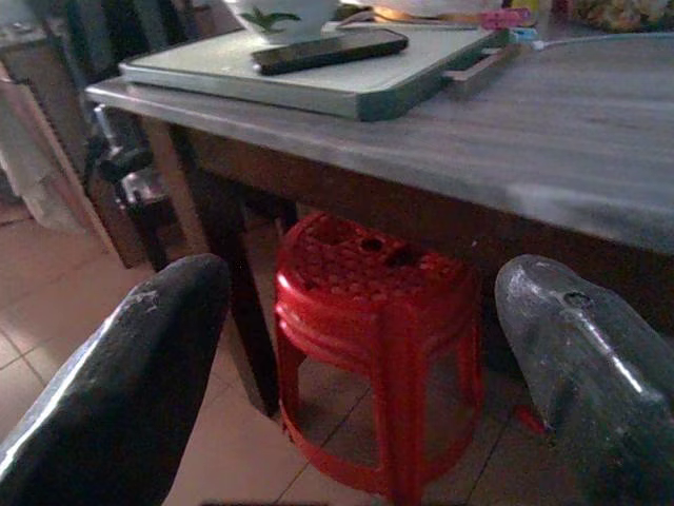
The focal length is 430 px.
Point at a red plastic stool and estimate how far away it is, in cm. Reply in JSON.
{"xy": [371, 305], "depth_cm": 51.7}
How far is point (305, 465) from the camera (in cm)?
82.9
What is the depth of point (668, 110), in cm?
29.6
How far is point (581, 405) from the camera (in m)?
0.065
